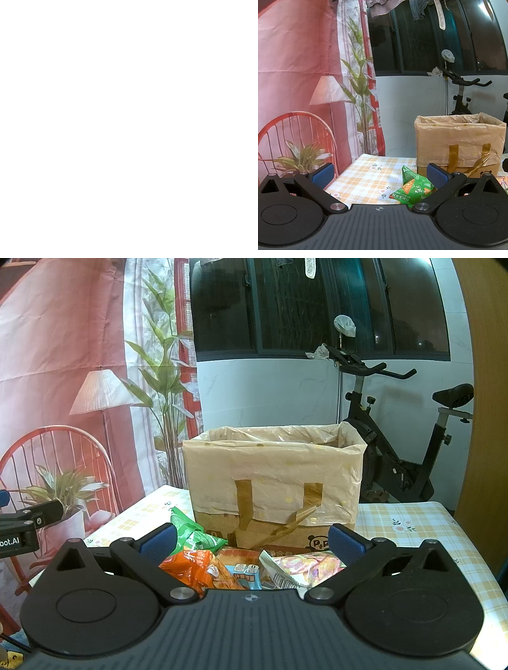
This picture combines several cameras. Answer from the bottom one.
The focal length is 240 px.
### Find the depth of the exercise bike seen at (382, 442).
47.2 inches

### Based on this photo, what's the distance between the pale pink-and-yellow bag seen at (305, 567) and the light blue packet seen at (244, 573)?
4.5 inches

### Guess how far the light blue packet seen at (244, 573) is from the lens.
13.0 inches

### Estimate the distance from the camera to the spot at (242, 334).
56.6 inches

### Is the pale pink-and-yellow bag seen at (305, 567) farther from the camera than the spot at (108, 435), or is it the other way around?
The spot at (108, 435)

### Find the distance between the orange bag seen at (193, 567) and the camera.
10.4 inches

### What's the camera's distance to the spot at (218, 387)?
50.9 inches

